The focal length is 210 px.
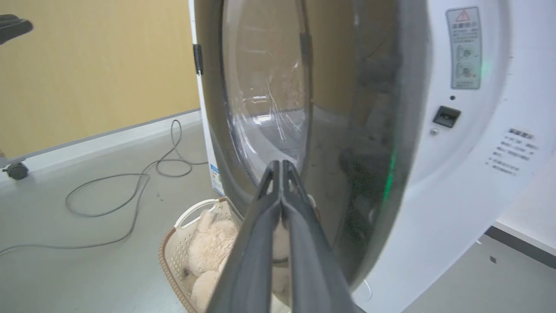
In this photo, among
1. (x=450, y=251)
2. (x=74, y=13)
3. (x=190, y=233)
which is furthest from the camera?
(x=74, y=13)

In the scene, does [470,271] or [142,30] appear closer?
[470,271]

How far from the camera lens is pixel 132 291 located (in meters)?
0.501

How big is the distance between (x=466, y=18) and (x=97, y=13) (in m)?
1.076

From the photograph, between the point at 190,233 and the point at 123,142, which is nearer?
the point at 190,233

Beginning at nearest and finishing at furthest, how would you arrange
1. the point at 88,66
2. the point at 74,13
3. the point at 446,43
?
the point at 446,43 < the point at 74,13 < the point at 88,66

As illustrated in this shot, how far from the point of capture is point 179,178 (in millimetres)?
846

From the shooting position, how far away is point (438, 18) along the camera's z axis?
0.739 feet

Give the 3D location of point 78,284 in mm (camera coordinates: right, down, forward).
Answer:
(-482, 317, 496)

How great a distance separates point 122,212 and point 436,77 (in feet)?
2.860

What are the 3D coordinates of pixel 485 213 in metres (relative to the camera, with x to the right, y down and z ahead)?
(0.259, 0.072, 0.253)

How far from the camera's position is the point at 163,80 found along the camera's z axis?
101.8 centimetres

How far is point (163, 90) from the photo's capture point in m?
1.035

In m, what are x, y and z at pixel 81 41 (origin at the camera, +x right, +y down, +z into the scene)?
(-0.713, -0.418, 0.750)

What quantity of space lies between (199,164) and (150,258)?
1.380ft

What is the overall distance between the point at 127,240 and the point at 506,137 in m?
0.828

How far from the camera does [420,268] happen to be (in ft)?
1.130

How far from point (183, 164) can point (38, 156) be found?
0.544m

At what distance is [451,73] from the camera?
9.30 inches

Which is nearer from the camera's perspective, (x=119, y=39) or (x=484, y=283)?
(x=484, y=283)

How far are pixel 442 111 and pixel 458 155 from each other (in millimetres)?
56

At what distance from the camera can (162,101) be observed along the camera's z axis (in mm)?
1056

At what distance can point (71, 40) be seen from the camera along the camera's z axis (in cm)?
72.9
